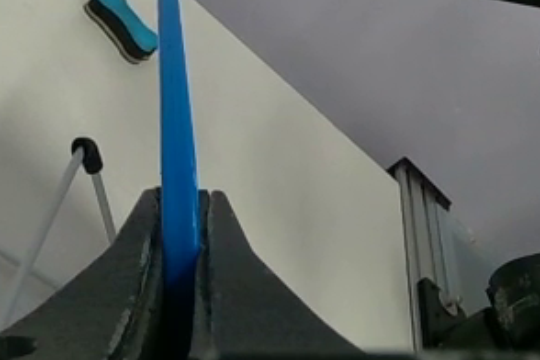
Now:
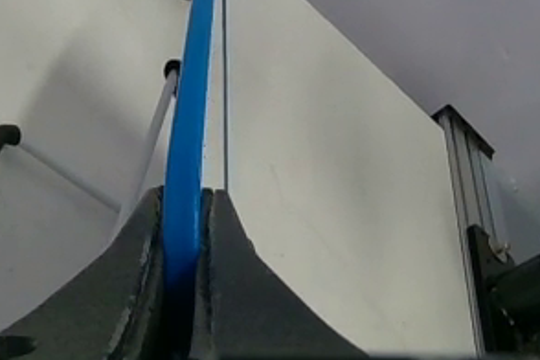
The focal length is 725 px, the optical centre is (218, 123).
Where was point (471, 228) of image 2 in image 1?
[421, 282]
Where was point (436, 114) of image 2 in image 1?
[391, 167]
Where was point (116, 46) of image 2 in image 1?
[55, 114]
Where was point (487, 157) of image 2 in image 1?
[444, 208]
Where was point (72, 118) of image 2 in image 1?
[3, 188]
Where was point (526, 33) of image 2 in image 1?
[476, 89]
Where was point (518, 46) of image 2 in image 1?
[469, 101]
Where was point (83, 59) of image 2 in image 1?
[19, 129]
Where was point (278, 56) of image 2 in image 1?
[225, 116]
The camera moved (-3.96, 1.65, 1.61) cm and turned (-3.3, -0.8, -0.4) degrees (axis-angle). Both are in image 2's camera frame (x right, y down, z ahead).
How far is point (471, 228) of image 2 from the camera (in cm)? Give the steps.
Match in image 1: (421, 282)
Lens distortion: small
Without the rotation = (421, 282) rotated by (3.3, 0.8, 0.4) degrees = (429, 241)
Shift in x = 429 - 471 = -42 px
Pixels from centre = 429 - 218 = 211 px
Depth = (focal length * move right - pixels from centre * move ahead) / shift = (725 * (-3.96) - 211 * 1.61) / (-42) = (-2871 - 339.71) / (-42) = -3210.71 / (-42) = 76.4 cm
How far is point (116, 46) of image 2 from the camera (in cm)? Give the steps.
Match in image 1: (55, 114)
Lens distortion: small
Without the rotation = (55, 114) rotated by (3.3, 0.8, 0.4) degrees = (65, 71)
Shift in x = 65 - 116 = -51 px
Pixels from centre = 65 - 218 = -153 px
Depth = (focal length * move right - pixels from centre * move ahead) / shift = (725 * (-3.96) - (-153) * 1.61) / (-51) = (-2871 - (-246.33)) / (-51) = -2624.67 / (-51) = 51.5 cm
